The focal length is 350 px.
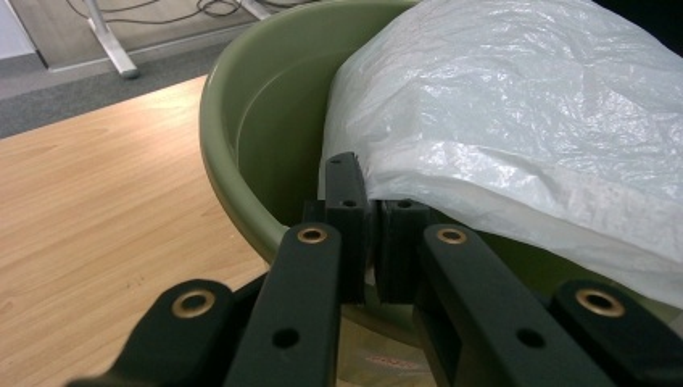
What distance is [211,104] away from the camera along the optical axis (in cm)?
13.9

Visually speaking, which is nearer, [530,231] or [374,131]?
[530,231]

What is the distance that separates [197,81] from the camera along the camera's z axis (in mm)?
466

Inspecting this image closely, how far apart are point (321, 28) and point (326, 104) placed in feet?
0.167

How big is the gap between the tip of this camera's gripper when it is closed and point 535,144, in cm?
5.9

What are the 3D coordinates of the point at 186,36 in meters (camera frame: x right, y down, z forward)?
(-0.749, -0.759, 1.675)

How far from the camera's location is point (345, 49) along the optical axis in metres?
0.234

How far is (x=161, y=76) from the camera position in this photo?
4.805 ft

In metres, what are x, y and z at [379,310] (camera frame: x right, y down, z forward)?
(0.011, 0.032, 0.097)

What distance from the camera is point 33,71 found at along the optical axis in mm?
1366

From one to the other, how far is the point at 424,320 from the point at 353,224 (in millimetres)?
27

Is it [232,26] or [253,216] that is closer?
[253,216]

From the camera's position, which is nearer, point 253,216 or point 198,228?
point 253,216

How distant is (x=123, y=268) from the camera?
0.294 metres

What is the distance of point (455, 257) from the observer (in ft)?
0.229

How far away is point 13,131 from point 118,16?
841mm

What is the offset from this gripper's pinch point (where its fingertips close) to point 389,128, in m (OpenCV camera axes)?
(0.011, -0.017, 0.011)

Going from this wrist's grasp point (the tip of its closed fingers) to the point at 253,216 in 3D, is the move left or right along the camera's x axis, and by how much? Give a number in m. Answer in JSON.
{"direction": "left", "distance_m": 0.032}

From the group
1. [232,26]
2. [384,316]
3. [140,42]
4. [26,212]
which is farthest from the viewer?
[232,26]

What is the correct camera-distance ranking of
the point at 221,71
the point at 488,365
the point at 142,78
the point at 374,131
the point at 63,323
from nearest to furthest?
the point at 488,365, the point at 374,131, the point at 221,71, the point at 63,323, the point at 142,78

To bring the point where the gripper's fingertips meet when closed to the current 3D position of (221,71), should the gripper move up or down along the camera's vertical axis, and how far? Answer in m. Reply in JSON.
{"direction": "up", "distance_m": 0.049}

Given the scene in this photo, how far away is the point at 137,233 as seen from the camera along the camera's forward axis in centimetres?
31.6

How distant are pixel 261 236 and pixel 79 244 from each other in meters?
0.284

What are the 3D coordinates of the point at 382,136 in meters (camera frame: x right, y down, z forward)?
(0.014, -0.019, 0.118)

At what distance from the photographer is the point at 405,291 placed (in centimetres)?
8.9

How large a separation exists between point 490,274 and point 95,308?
1.020 ft
